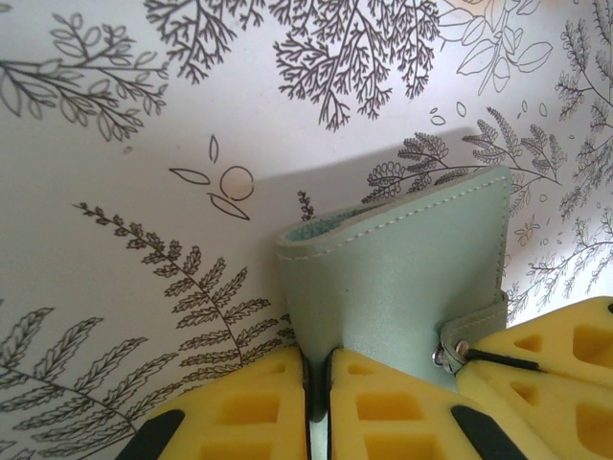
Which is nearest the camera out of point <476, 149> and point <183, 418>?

point <183, 418>

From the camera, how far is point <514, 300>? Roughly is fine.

6 in

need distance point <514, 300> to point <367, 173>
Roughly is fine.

4 in

